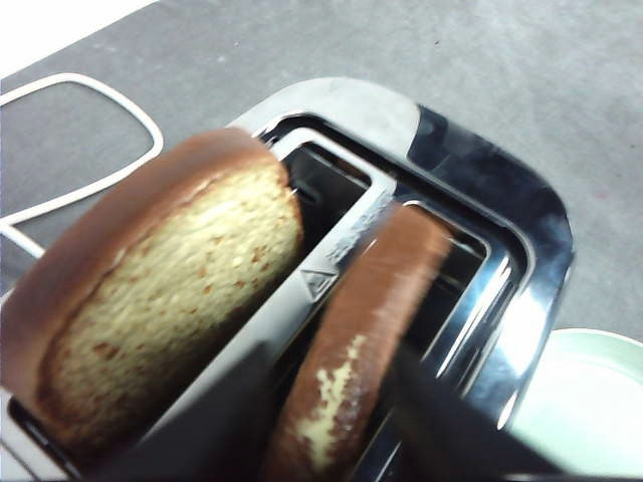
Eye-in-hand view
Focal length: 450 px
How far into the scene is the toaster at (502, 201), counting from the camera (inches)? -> 7.3 inches
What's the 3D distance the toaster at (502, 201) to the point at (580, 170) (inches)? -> 13.2 inches
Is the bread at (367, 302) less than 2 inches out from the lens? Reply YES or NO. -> NO
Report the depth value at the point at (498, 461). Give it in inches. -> 2.7 inches
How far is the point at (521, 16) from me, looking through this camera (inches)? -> 24.0 inches
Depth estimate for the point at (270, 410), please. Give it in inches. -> 4.8 inches
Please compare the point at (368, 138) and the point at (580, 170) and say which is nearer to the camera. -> the point at (368, 138)
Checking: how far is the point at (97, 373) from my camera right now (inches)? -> 5.0 inches
